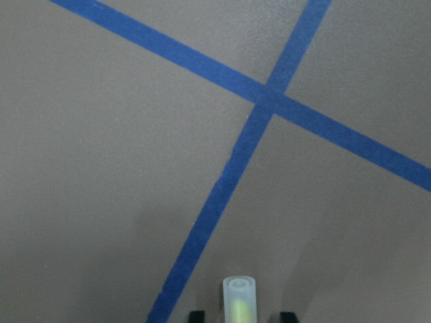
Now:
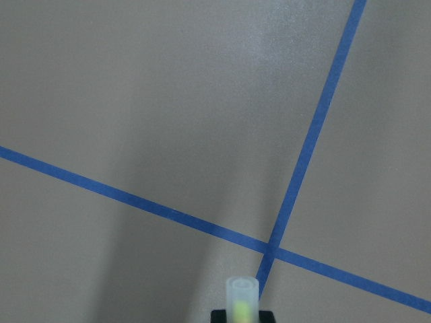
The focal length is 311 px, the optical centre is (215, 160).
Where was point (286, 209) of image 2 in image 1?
[307, 28]
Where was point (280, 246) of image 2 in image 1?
[286, 94]
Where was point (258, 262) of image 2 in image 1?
[242, 119]
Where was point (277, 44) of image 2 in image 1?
out of view
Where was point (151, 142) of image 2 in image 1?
out of view
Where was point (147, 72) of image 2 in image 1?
out of view
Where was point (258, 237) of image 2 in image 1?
[250, 73]
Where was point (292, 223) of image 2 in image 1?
[314, 54]
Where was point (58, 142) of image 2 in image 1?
out of view
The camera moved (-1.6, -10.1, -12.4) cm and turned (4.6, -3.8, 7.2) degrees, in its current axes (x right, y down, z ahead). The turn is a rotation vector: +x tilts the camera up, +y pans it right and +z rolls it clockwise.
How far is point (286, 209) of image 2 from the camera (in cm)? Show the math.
In image 1: (307, 28)
Lens distortion: small
With the camera's turn undone = (307, 28) rotated by (-4.6, 3.8, -7.2) degrees = (311, 43)
Parallax in y = 43 - 209 = -166 px
Pixels from centre = 43 - 160 = -117 px
Depth = (focal length × move down - pixels from centre × move ahead) / parallax = (311 × (-10.1) - (-117) × (-12.4)) / (-166) = (-3141.1 - 1450.8) / (-166) = -4591.9 / (-166) = 27.7 cm
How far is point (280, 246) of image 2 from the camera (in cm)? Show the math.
In image 1: (286, 94)
Lens distortion: small
With the camera's turn undone = (286, 94) rotated by (-4.6, 3.8, -7.2) degrees = (299, 109)
Parallax in y = 109 - 246 = -137 px
Pixels from centre = 109 - 160 = -51 px
Depth = (focal length × move down - pixels from centre × move ahead) / parallax = (311 × (-10.1) - (-51) × (-12.4)) / (-137) = (-3141.1 - 632.4) / (-137) = -3773.5 / (-137) = 27.5 cm
